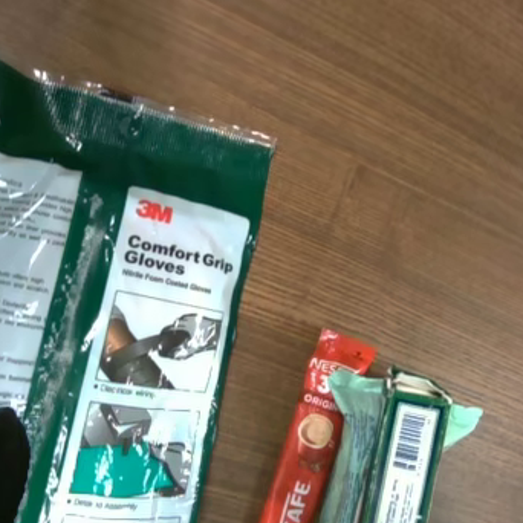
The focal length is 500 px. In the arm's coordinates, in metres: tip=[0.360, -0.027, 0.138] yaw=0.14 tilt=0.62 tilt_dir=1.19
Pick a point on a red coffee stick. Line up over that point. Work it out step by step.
Red coffee stick: at (341, 352)
Spot straight below the gripper: (183, 355)
Error right in the image ~ 0.081 m
Error up in the image ~ -0.002 m
Image right, in the arm's axes = (cos(yaw), sin(yaw)) = (cos(0.14), sin(0.14)) = (0.990, 0.140)
Image up, in the arm's axes = (-sin(yaw), cos(yaw)) = (-0.140, 0.990)
Move = error right * image right + error up * image up = 0.081 * (0.990, 0.140) + (-0.002) * (-0.140, 0.990) = (0.080, 0.009) m
Target = tip + move = (0.360, -0.027) + (0.080, 0.009) = (0.440, -0.018) m
Distance to move = sqrt(0.080**2 + 0.009**2) = 0.081 m
Lined up to begin with (within 0.02 m)? 0.081 >= 0.02, so no
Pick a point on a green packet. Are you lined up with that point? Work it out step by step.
Green packet: at (90, 228)
Spot straight below the gripper: (183, 355)
Error right in the image ~ -0.041 m
Error up in the image ~ 0.055 m
Image right, in the arm's axes = (cos(yaw), sin(yaw)) = (cos(0.14), sin(0.14)) = (0.990, 0.140)
Image up, in the arm's axes = (-sin(yaw), cos(yaw)) = (-0.140, 0.990)
Move = error right * image right + error up * image up = -0.041 * (0.990, 0.140) + 0.055 * (-0.140, 0.990) = (-0.048, 0.049) m
Target = tip + move = (0.360, -0.027) + (-0.048, 0.049) = (0.312, 0.022) m
Distance to move = sqrt((-0.048)**2 + 0.049**2) = 0.069 m
Lined up (within 0.02 m)? 0.069 >= 0.02, so no
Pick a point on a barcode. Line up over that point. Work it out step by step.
Barcode: at (413, 421)
Spot straight below the gripper: (183, 355)
Error right in the image ~ 0.085 m
Error up in the image ~ -0.024 m
Image right, in the arm's axes = (cos(yaw), sin(yaw)) = (cos(0.14), sin(0.14)) = (0.990, 0.140)
Image up, in the arm's axes = (-sin(yaw), cos(yaw)) = (-0.140, 0.990)
Move = error right * image right + error up * image up = 0.085 * (0.990, 0.140) + (-0.024) * (-0.140, 0.990) = (0.088, -0.012) m
Target = tip + move = (0.360, -0.027) + (0.088, -0.012) = (0.448, -0.039) m
Distance to move = sqrt(0.088**2 + (-0.012)**2) = 0.089 m
Lined up to begin with (within 0.02 m)? 0.089 >= 0.02, so no
